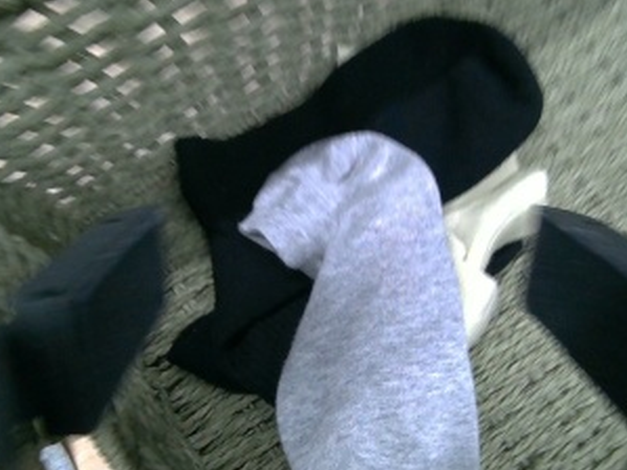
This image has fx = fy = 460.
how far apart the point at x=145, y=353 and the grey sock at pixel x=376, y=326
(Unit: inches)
4.0 in.

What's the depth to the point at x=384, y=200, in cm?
16.3 cm.

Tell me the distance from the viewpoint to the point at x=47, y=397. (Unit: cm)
6.6 cm.

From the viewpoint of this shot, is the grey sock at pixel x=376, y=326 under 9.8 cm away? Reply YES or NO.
NO.

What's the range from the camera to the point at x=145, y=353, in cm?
19.2 cm.

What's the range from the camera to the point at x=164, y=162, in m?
0.200 m.

